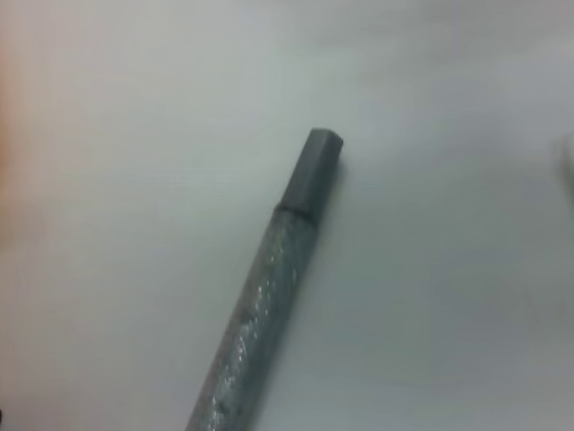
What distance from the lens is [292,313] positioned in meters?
0.260

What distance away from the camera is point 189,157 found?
0.302 metres

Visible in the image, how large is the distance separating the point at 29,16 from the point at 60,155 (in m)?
0.079

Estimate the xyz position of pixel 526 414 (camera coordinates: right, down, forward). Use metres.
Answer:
(0.061, 0.051, 0.231)

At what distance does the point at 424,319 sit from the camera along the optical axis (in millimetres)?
251

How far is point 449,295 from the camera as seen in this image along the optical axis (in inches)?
10.00

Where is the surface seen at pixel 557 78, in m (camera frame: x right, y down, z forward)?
(0.085, -0.043, 0.290)

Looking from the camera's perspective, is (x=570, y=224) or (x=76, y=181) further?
(x=76, y=181)

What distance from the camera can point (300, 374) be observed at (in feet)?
0.814

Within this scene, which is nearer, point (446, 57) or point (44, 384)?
point (44, 384)

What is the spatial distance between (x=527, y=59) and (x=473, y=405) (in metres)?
0.121

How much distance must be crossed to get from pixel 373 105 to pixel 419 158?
0.091ft

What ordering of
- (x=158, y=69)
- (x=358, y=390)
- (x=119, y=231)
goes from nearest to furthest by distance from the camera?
(x=358, y=390), (x=119, y=231), (x=158, y=69)

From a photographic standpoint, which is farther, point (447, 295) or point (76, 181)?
point (76, 181)

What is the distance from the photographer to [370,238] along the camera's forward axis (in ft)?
0.883

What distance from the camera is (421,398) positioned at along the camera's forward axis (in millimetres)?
238

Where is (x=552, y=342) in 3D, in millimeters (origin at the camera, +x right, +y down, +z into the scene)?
(70, 34, 241)

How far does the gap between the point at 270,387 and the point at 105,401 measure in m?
0.049

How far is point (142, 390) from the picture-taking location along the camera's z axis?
0.838 ft

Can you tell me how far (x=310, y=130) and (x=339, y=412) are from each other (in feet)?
0.327

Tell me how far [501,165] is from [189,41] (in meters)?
0.127

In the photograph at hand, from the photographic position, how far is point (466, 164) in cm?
27.8

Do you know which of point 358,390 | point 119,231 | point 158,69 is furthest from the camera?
point 158,69
